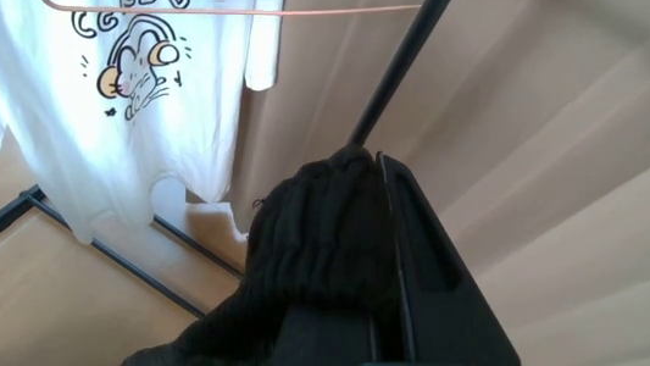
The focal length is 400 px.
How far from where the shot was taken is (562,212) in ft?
2.093

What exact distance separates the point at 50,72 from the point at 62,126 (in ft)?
0.344

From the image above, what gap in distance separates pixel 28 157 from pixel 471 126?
69.3cm

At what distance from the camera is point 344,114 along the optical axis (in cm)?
79.0

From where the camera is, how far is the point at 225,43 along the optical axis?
640 mm

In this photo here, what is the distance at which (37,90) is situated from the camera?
553 mm

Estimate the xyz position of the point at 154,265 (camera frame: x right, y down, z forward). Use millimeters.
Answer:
(-505, 244, 1183)

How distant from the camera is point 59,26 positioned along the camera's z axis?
504mm

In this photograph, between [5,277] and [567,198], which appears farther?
[5,277]

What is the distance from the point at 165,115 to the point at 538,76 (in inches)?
25.93

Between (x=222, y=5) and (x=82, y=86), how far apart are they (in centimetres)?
23.3

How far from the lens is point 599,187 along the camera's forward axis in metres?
0.577

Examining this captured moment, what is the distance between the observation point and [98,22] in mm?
504

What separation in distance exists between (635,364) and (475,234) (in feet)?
1.611

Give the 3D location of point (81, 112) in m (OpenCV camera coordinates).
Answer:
(-0.372, -0.107, 0.610)

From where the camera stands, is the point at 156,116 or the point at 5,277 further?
the point at 5,277

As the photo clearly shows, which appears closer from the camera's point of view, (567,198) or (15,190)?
(567,198)

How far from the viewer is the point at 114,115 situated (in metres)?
0.626

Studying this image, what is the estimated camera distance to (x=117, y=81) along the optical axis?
589mm

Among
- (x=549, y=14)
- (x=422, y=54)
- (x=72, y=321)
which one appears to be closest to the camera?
(x=549, y=14)

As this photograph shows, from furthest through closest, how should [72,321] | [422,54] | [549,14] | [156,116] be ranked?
[72,321]
[156,116]
[422,54]
[549,14]

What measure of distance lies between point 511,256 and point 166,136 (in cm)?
74.7

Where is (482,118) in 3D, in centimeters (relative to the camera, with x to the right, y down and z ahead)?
(25.1, -10.2, 62.1)
